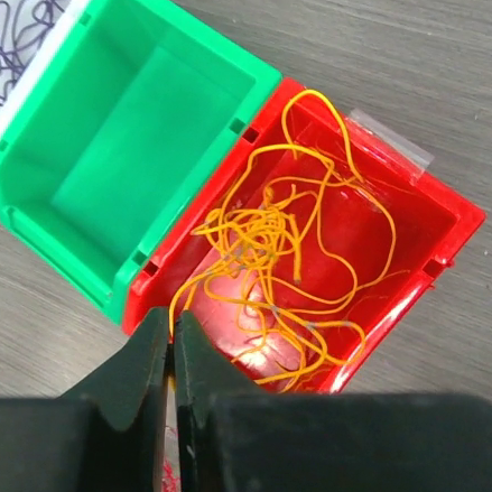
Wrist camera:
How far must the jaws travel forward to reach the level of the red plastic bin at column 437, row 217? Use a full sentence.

The axial distance from the jaws to the red plastic bin at column 437, row 217 is 3.5 in.

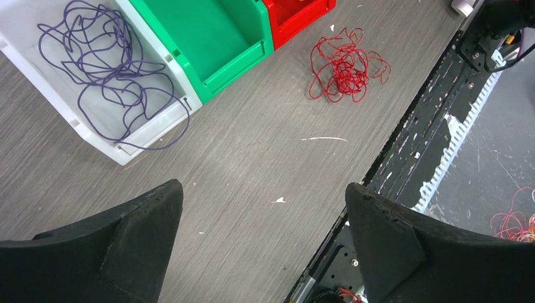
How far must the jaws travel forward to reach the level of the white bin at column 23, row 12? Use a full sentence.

The axial distance from the jaws to the white bin is 7.6 in.

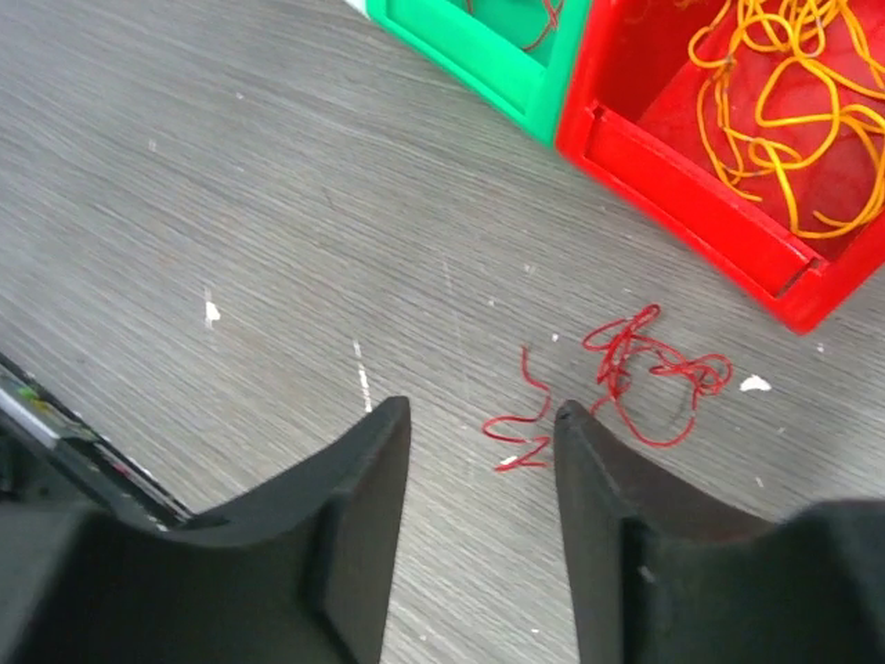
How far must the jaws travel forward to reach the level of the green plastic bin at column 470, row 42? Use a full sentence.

The axial distance from the jaws to the green plastic bin at column 470, row 42 is 6.7 in.

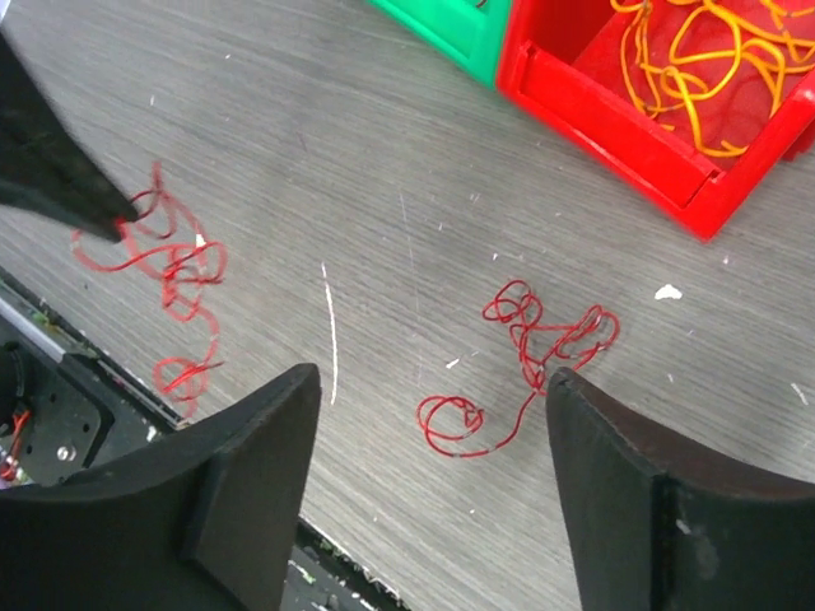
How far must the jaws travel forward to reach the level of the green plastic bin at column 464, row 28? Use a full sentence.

The axial distance from the jaws to the green plastic bin at column 464, row 28 is 7.1 in.

